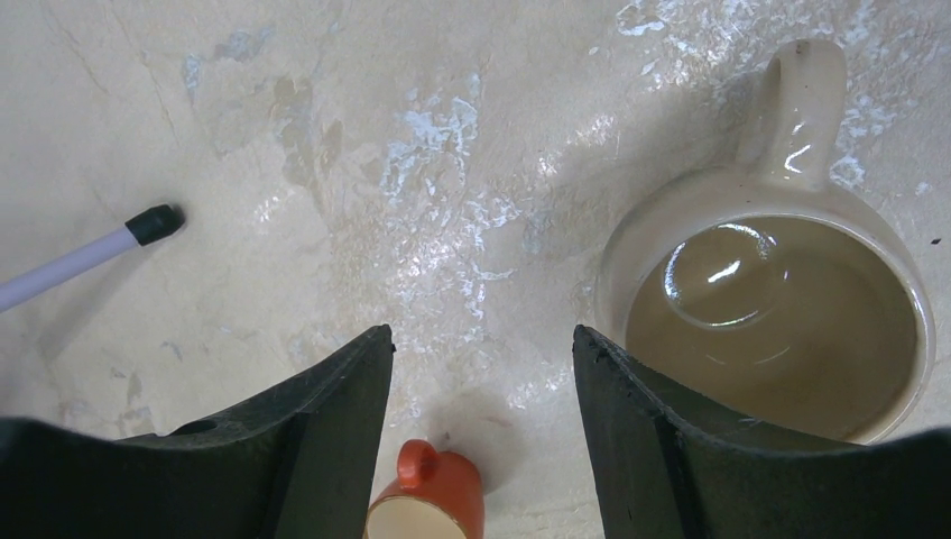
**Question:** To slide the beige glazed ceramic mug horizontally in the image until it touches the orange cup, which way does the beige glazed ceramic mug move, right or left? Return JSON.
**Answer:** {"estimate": "left"}

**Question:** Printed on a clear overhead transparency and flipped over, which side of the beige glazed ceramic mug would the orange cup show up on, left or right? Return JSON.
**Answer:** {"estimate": "right"}

